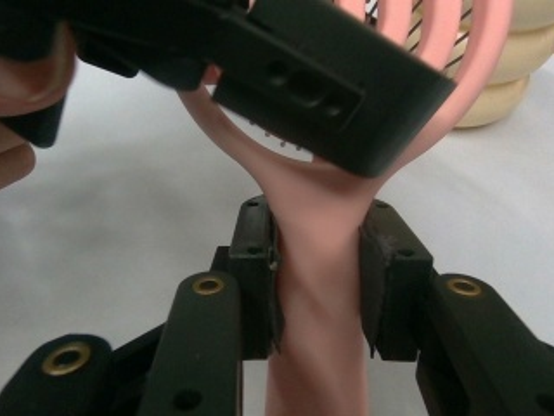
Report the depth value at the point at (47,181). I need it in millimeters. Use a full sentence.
The distance from the camera to the point at (47,181) is 211 millimeters.
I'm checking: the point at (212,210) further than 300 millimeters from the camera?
no
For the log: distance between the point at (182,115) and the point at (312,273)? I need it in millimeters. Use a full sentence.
The segment joining the point at (182,115) and the point at (312,273) has a length of 195 millimeters.
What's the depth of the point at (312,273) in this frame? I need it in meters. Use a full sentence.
The camera sees the point at (312,273) at a depth of 0.083 meters.
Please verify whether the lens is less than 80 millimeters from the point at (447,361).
yes
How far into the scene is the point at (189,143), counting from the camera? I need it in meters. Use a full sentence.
From the lens, the point at (189,143) is about 0.232 meters away.
